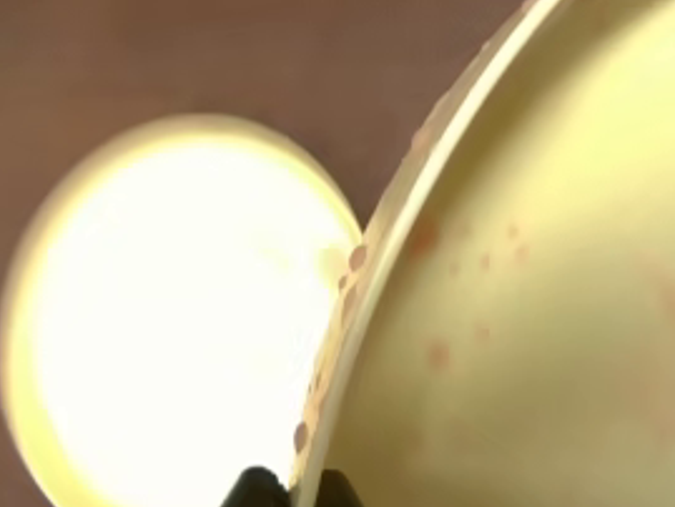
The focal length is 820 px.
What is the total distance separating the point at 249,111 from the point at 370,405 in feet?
0.95

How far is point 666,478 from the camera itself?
4.83 inches

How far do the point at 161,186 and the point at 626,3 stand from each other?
280 mm

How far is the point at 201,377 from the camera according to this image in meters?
0.35

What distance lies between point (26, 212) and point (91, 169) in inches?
1.99

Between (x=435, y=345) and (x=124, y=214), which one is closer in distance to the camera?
(x=435, y=345)

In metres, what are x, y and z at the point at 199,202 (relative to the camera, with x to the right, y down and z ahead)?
(-0.061, -0.023, 0.356)

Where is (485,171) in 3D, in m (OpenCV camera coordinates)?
(0.019, -0.011, 0.106)

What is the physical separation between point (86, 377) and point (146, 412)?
1.38 inches

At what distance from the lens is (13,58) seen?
1.433ft

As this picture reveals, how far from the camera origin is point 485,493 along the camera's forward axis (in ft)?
0.37

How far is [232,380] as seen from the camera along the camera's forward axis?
0.34 metres

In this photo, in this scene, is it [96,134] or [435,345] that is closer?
[435,345]

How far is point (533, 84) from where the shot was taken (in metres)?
0.11

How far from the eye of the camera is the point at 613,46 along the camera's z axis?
11.1 centimetres

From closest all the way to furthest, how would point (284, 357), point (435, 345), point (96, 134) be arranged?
point (435, 345), point (284, 357), point (96, 134)

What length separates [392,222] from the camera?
88 millimetres

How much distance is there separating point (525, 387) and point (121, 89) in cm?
34.0

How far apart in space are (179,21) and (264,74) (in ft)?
0.20

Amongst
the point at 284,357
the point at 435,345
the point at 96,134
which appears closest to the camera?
the point at 435,345

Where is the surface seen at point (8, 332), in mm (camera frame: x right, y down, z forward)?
(-152, 36, 369)

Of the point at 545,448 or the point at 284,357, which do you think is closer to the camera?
the point at 545,448

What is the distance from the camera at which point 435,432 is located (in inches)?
4.28
